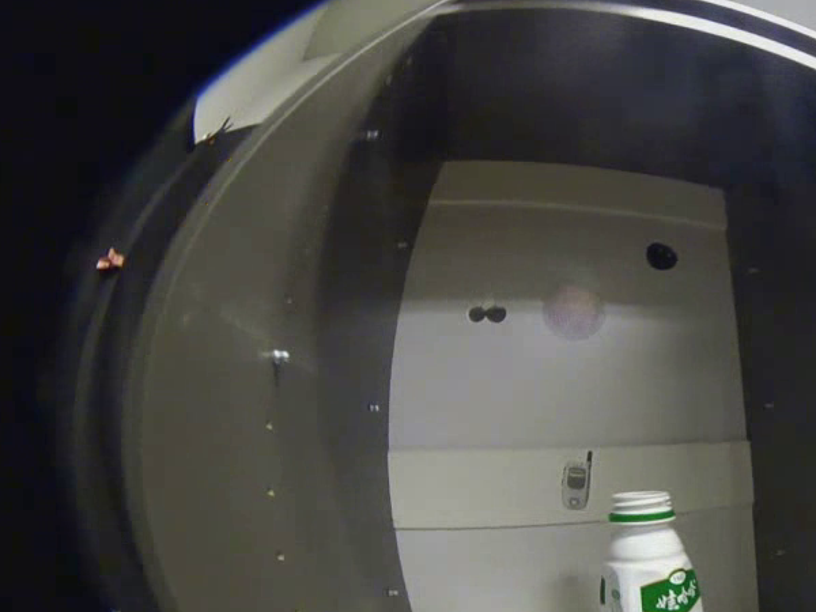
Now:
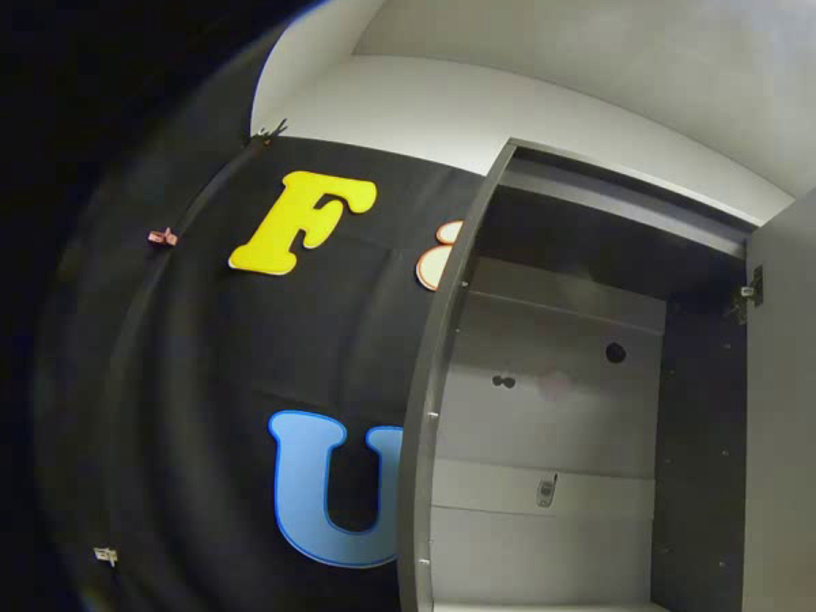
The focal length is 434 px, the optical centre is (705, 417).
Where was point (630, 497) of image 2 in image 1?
[716, 474]
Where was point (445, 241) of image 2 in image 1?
hidden
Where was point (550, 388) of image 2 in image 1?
[564, 314]
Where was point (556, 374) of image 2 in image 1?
[572, 292]
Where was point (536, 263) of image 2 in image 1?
[522, 148]
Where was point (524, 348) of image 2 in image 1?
[514, 263]
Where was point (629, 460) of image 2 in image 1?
[706, 415]
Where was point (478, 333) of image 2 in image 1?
[440, 252]
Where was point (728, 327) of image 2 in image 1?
out of view
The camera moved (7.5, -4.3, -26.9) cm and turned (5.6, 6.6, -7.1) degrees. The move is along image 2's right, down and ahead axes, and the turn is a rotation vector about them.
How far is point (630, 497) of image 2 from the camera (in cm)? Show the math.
In image 1: (716, 474)
Lens distortion: too large to triangulate
Depth ≈ 70.2 cm
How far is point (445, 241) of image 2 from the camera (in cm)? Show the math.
In image 1: hidden, so can't triangulate
Depth ≈ 78.9 cm
